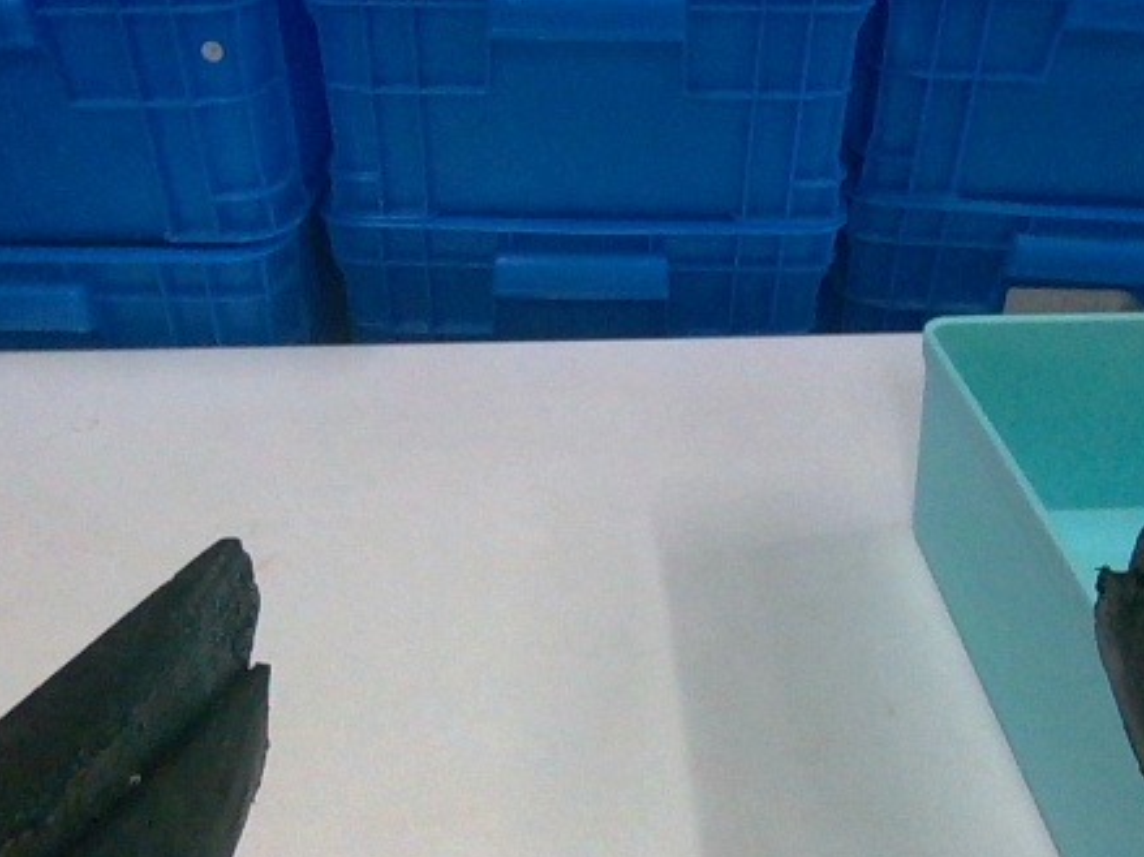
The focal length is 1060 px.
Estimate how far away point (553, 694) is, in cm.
39.3
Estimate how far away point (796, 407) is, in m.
0.550
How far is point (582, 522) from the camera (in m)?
0.477
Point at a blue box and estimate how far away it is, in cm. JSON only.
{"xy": [631, 74], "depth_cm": 57.7}
